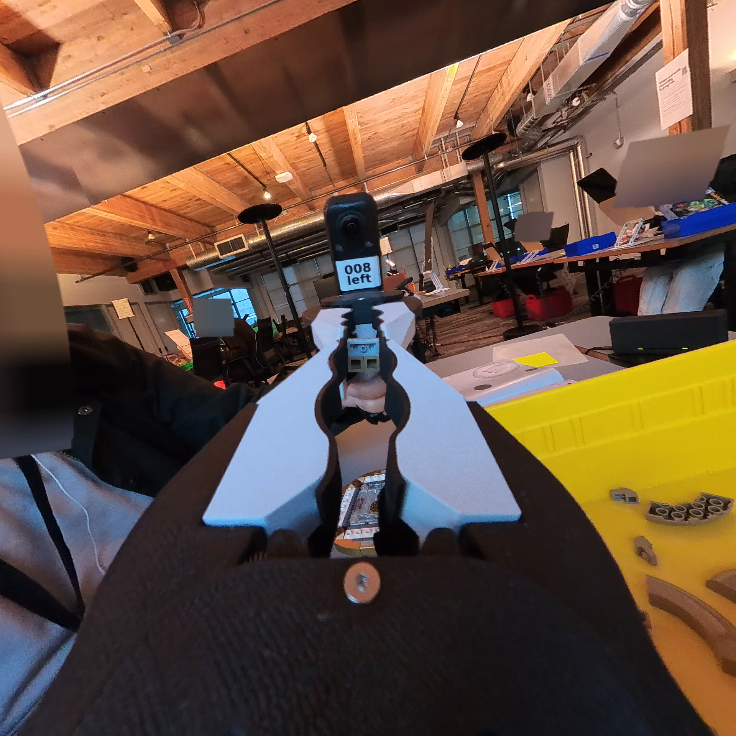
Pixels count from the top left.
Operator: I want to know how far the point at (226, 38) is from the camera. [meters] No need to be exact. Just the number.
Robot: 2.38
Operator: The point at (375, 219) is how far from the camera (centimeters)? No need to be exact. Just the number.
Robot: 26
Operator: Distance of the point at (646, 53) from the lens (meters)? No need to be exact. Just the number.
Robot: 4.21
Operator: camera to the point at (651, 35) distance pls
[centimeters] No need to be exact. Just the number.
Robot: 411
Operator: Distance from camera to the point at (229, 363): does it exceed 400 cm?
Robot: nope
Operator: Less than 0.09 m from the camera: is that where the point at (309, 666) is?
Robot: yep
